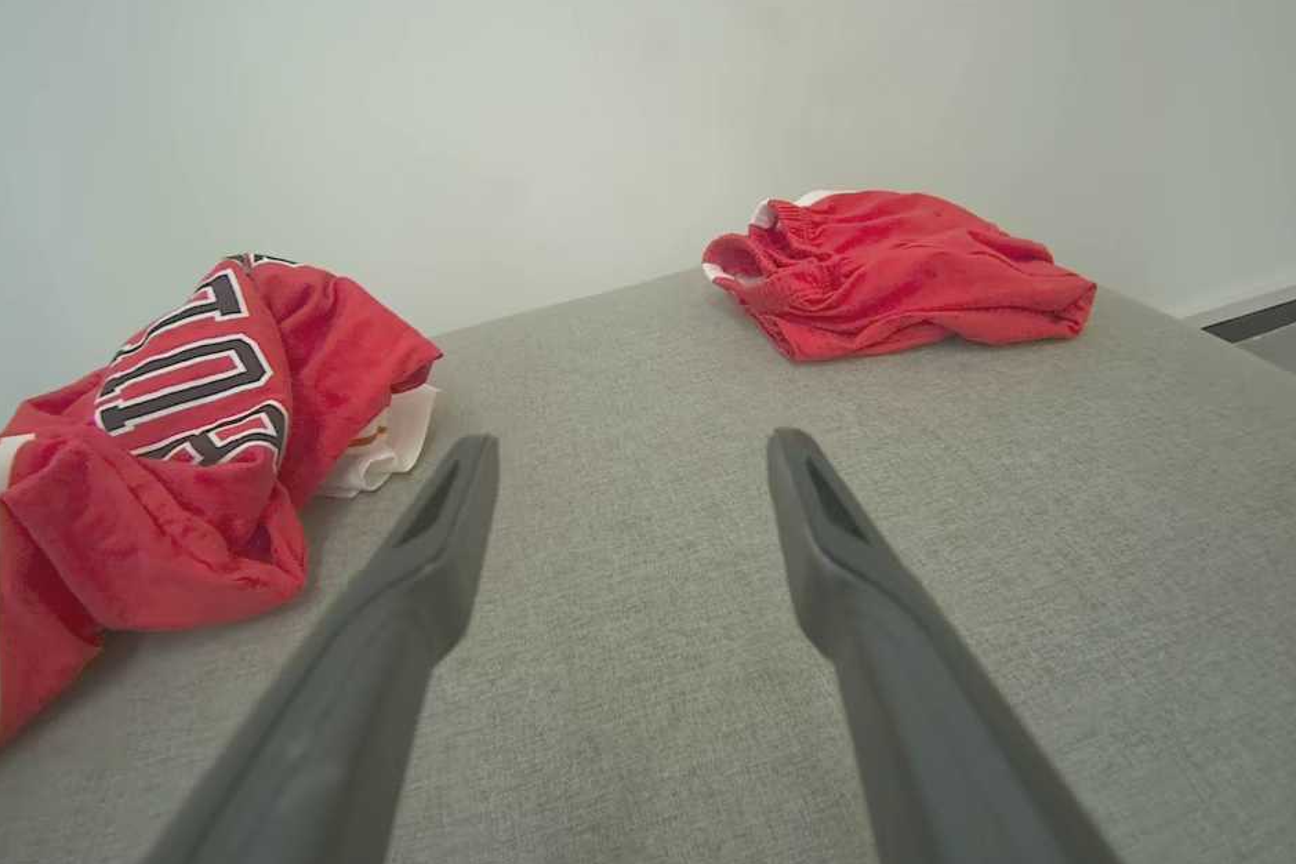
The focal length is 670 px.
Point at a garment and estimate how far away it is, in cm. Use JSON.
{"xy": [868, 273], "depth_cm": 31.6}
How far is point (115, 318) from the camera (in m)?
0.57
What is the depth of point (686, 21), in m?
0.56
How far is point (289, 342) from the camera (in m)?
0.28
